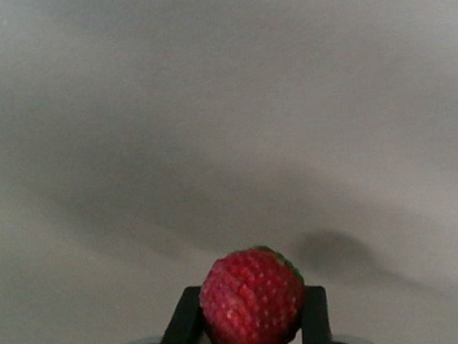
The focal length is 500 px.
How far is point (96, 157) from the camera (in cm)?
19.5
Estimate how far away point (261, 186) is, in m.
0.180
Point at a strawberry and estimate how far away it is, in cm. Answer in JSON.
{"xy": [253, 288], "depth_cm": 13.6}
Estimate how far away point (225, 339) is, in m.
0.134
